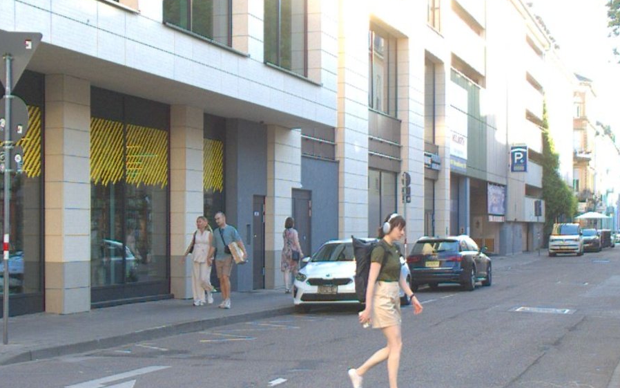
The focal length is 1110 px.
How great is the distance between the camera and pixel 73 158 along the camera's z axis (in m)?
18.6

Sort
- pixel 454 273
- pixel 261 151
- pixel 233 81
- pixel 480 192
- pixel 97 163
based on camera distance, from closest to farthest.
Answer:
pixel 97 163 → pixel 233 81 → pixel 261 151 → pixel 454 273 → pixel 480 192

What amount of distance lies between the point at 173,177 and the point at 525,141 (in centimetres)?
5177

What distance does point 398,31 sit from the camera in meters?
39.5

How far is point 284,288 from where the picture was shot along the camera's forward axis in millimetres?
27964

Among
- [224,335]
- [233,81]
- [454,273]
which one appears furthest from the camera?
[454,273]

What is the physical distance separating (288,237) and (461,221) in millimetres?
28596

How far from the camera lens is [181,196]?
23.1 metres

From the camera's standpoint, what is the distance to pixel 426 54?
1723 inches

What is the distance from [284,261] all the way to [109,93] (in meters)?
8.79

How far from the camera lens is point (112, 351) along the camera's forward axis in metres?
15.3

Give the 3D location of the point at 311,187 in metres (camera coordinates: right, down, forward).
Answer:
(0.05, -0.18, 30.69)

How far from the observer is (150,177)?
2220cm

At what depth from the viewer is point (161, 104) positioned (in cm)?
2185

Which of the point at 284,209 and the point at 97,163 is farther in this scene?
the point at 284,209

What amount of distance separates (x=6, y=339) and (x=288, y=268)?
11.7 meters

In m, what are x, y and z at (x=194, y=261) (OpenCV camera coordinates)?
(-2.30, 1.28, 22.08)

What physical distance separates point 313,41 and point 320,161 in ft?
16.7

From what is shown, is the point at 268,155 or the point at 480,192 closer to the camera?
the point at 268,155

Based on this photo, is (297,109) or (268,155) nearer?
(297,109)

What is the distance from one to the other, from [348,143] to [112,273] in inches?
395

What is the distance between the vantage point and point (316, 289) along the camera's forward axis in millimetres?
21953

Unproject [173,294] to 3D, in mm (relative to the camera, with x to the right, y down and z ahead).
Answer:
(-2811, 1988, 22927)
